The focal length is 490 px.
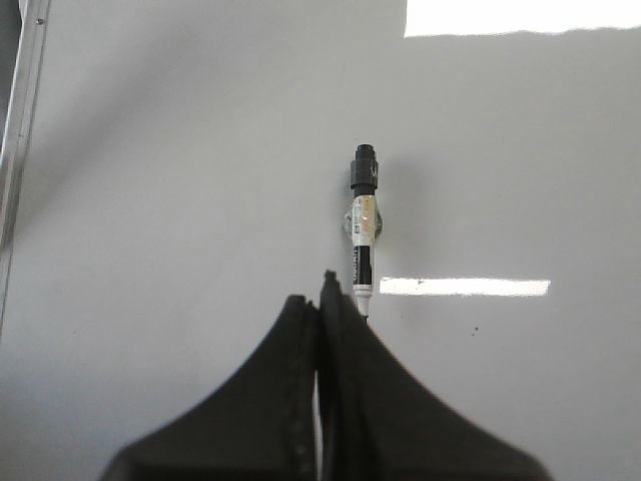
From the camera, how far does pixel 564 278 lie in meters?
0.369

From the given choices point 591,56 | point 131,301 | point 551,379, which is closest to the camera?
point 551,379

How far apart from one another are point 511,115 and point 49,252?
15.19 inches

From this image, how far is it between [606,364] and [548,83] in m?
0.222

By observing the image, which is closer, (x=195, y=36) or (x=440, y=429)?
(x=440, y=429)

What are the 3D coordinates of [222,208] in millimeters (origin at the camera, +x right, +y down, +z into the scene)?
(-79, -7, 395)

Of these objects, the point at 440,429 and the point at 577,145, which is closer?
the point at 440,429

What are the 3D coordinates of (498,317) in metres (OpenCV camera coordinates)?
(0.131, 0.073, 0.364)

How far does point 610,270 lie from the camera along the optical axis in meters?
0.368

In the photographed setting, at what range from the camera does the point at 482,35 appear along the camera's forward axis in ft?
1.383

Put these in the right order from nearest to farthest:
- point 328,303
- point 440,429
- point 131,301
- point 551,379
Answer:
point 440,429
point 328,303
point 551,379
point 131,301

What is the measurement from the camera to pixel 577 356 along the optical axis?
355 mm

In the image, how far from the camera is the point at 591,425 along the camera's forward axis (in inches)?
13.54

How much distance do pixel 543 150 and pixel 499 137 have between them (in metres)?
0.035

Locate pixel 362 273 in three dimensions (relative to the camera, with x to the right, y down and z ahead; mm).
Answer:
(29, 39, 351)

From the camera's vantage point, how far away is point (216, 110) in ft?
1.364

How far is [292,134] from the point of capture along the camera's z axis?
16.06 inches

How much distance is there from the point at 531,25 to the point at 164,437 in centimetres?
45.5

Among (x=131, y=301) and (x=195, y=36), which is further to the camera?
(x=195, y=36)

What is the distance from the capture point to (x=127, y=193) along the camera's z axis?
401mm

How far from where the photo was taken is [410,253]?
0.379 metres

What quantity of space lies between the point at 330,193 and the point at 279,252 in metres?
0.061

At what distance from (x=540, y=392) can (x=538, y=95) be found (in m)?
0.231
